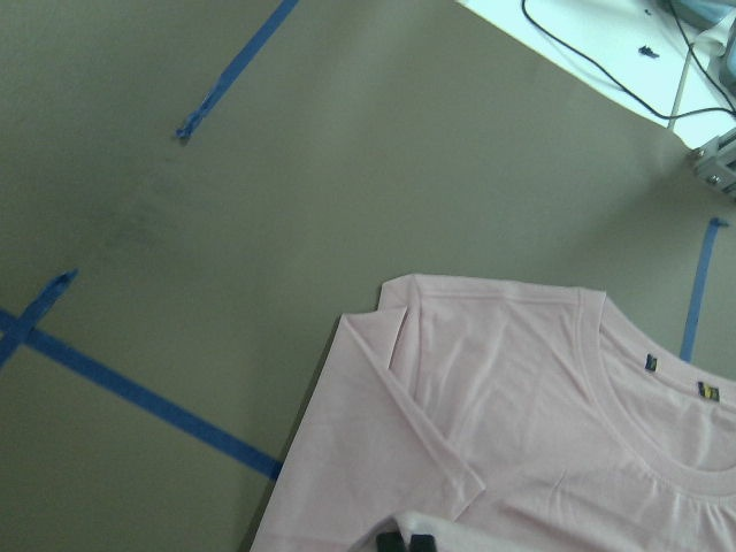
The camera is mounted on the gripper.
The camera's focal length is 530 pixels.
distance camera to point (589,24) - 681 mm
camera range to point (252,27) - 403 mm
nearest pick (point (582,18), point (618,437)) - point (618,437)
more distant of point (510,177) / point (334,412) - point (510,177)
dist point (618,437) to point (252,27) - 397 mm
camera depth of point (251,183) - 359 mm
